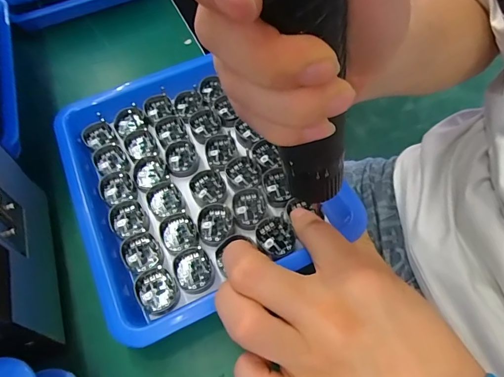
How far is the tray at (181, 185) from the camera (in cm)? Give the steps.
Endpoints: (129, 81), (215, 312)
Actual span ≈ 18.7 cm
Apparent span = √((215 - 129)² + (312 - 81)²) = 246 px
Focal length ≈ 370 px
Depth = focal length × actual span / apparent span = 370 × 18.7 / 246 = 28.1 cm
